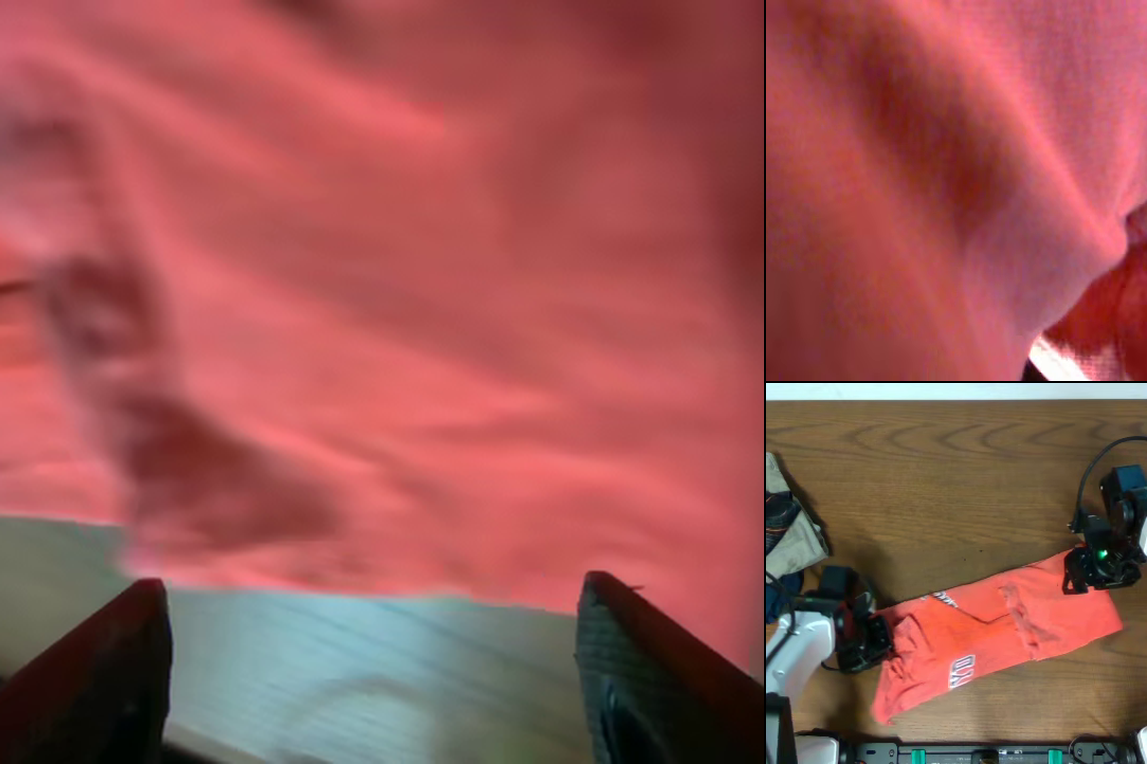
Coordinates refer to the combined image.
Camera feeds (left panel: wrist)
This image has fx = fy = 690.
Measured from the fingertips, the shirt @ <398, 277> is 0.103m away.
